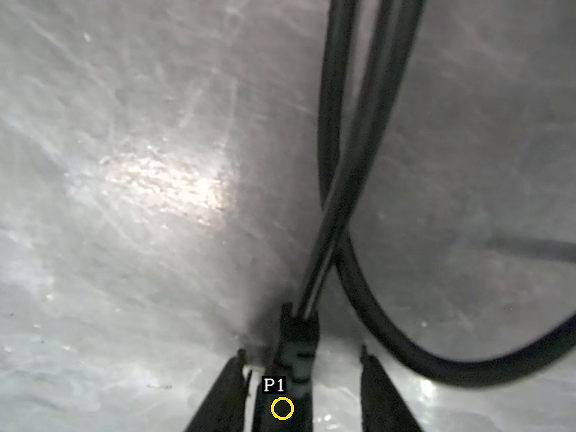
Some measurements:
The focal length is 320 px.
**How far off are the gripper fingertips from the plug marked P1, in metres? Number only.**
0.021

